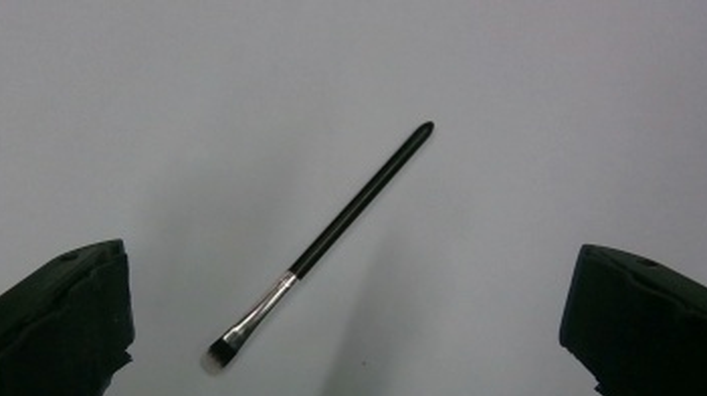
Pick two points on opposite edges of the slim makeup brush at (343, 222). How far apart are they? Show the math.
Actual size ≈ 15.6 cm
Edges: (205, 369), (433, 129)
Apparent size = √((433 − 205)² + (369 − 129)²) = 331 px
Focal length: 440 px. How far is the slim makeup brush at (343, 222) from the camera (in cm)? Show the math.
Distance = focal length × actual size ÷ apparent size = 440 × 15.6 ÷ 331 = 20.7 cm
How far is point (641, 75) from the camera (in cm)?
22.3
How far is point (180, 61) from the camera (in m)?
0.24
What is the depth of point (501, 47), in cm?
23.4
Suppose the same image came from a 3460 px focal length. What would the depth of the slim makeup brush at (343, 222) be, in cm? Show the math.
Distance = focal length × actual size ÷ apparent size = 3460 × 15.6 ÷ 331 = 163.1 cm
